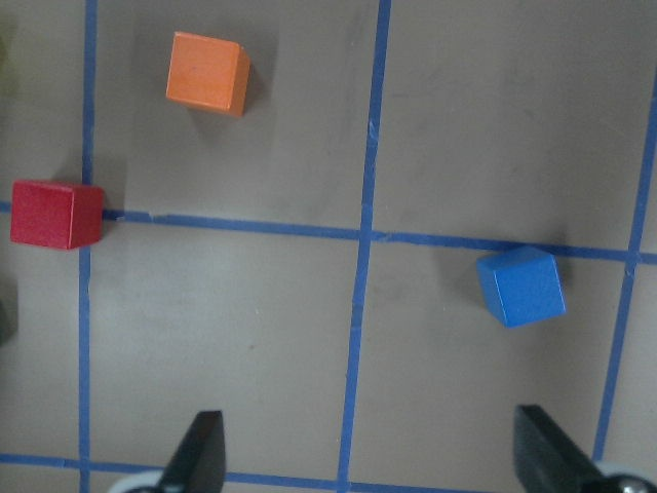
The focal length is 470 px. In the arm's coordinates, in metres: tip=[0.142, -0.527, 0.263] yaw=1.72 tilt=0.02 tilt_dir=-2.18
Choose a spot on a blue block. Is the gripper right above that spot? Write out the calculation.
Blue block: at (520, 286)
Where the gripper would land: (349, 288)
Offset right in the image ≈ 0.133 m
Offset up in the image ≈ 0.009 m
Image right, in the arm's axes = (cos(yaw), sin(yaw)) = (cos(1.72), sin(1.72)) = (-0.149, 0.989)
Image up, in the arm's axes = (-sin(yaw), cos(yaw)) = (-0.989, -0.149)
Move = offset right × image right + offset up × image up = 0.133 × (-0.149, 0.989) + 0.009 × (-0.989, -0.149) = (-0.029, 0.130) m
Target = tip + move = (0.142, -0.527) + (-0.029, 0.130) = (0.113, -0.397) m
Length of the move = √((-0.029)² + 0.130²) = 0.133 m
Lined up (within 0.02 m)? 0.133 ≥ 0.02, so no
